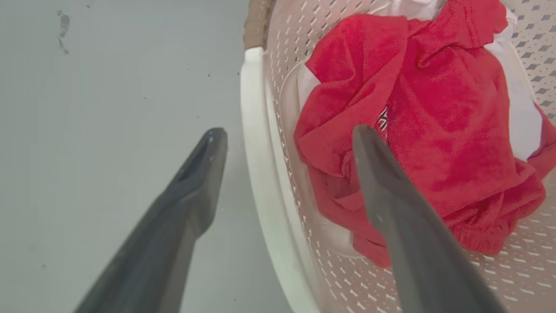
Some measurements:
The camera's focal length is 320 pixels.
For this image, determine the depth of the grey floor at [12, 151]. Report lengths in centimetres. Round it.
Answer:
33
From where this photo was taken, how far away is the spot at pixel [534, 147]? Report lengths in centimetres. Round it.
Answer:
28
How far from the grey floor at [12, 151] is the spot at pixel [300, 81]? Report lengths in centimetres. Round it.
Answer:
29
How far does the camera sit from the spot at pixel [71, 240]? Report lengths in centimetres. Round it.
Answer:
31
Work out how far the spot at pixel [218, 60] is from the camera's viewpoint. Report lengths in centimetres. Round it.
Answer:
32
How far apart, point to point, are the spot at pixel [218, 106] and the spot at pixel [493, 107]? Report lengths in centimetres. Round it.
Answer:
24
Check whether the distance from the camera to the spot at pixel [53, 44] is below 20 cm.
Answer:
no
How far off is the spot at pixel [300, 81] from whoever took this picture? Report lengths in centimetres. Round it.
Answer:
28
